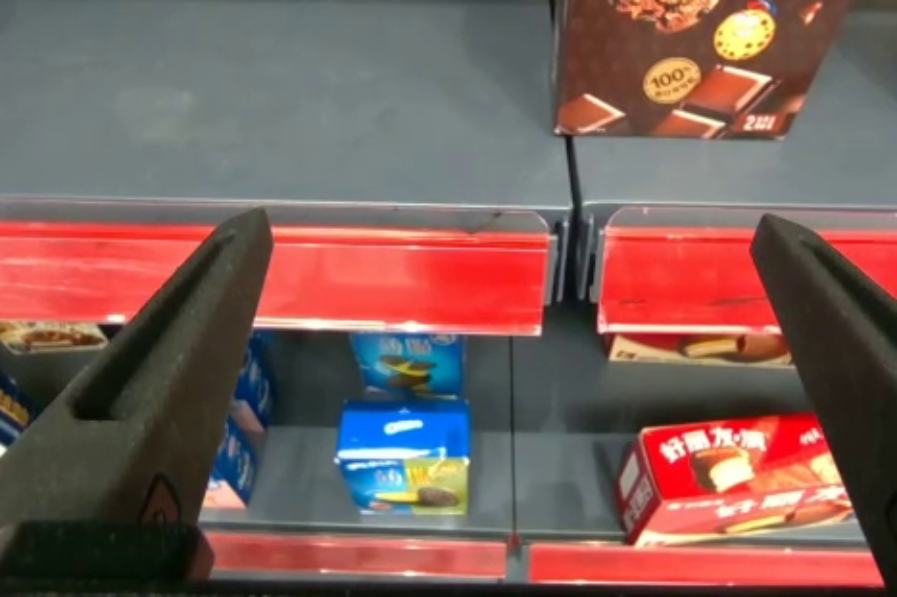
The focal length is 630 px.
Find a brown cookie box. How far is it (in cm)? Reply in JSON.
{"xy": [717, 12], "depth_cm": 19.7}
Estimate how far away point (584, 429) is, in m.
0.588
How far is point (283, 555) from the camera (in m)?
0.545
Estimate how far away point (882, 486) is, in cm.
8.5
